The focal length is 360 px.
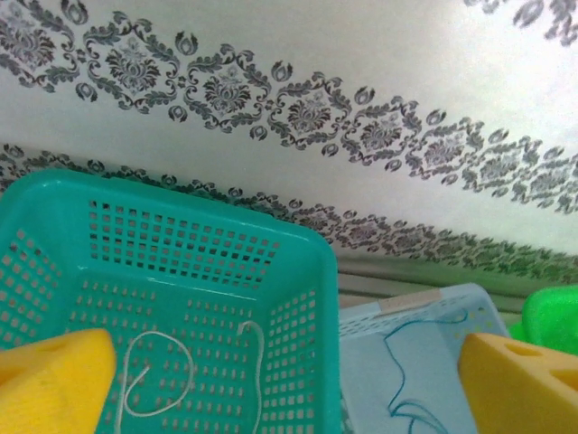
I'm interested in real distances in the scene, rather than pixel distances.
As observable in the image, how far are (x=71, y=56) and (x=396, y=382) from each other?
0.412 metres

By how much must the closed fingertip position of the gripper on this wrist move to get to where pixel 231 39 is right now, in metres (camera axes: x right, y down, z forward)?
(-0.031, -0.140, 0.113)

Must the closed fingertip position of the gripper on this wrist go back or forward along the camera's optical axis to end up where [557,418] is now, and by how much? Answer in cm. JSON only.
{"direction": "back", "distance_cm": 3.1}

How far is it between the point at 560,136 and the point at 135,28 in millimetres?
314

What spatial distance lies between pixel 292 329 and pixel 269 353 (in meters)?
0.040

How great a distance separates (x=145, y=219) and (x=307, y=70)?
180 mm

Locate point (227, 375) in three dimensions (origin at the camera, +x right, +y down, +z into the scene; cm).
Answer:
(-5.2, 14.6, 33.3)

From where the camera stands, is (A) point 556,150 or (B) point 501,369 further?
(A) point 556,150

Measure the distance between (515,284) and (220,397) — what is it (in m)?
0.448

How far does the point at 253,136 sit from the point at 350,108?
75 mm

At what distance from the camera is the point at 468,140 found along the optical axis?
27.8cm

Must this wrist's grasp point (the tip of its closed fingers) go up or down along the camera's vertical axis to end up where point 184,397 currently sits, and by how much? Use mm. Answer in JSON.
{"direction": "down", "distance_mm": 122}

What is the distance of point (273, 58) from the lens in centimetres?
21.7

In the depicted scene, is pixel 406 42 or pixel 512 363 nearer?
pixel 512 363

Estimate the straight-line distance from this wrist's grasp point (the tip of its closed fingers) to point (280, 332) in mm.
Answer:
253

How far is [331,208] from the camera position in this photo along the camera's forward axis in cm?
35.4

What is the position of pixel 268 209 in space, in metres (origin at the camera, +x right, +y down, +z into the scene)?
(-0.014, -0.011, 0.354)

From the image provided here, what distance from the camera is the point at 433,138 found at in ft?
0.907

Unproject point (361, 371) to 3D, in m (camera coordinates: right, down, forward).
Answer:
(0.084, 0.162, 0.379)

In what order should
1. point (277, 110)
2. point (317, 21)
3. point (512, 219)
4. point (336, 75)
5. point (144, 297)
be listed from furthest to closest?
point (512, 219) → point (144, 297) → point (277, 110) → point (336, 75) → point (317, 21)

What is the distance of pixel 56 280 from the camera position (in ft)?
1.026

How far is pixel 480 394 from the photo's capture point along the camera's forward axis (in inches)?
3.37

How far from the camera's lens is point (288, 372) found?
0.302m

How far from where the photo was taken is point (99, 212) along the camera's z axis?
0.295 meters

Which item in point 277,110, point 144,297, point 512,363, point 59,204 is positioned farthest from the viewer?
point 144,297

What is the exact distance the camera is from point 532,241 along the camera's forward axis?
1.364 feet
